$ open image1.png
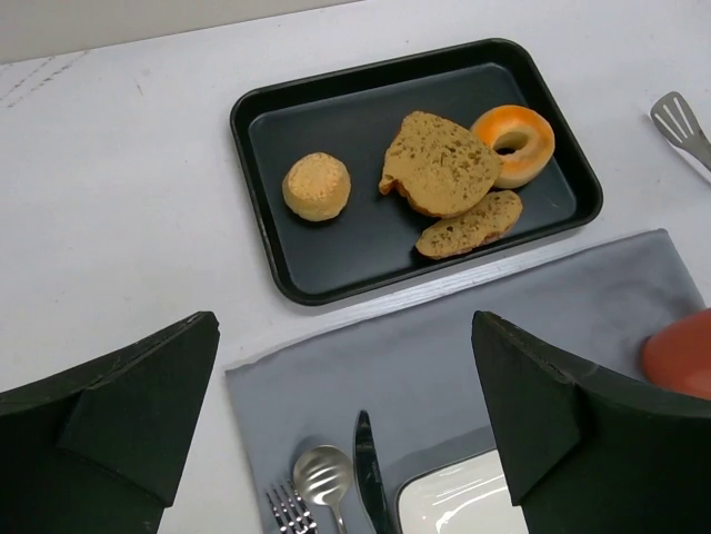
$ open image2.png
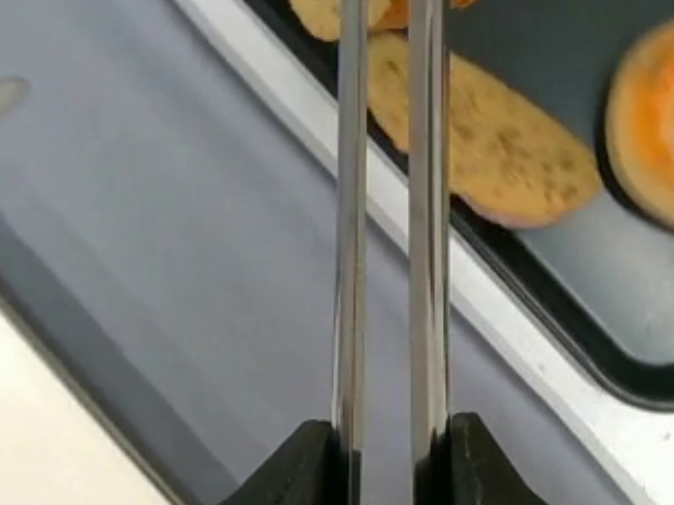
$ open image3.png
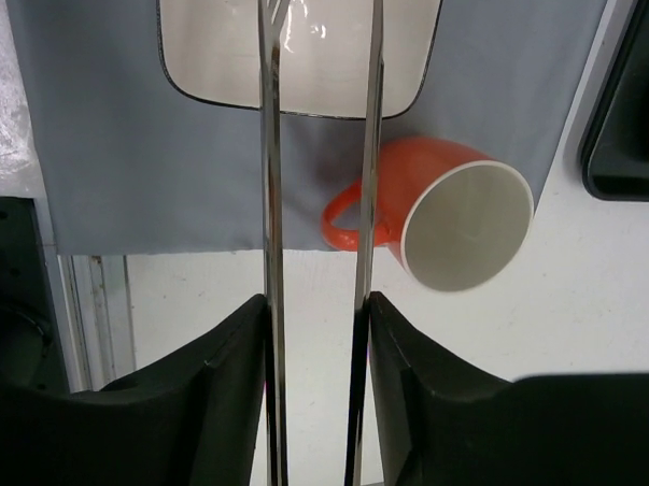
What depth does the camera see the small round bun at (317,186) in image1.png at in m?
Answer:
0.403 m.
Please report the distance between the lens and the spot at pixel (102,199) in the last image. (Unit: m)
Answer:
0.274 m.
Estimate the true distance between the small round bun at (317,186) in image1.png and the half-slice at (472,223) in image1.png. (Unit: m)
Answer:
0.149 m.
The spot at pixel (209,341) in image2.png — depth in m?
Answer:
0.381 m.
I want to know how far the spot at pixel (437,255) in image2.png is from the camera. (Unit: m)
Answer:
0.137 m.
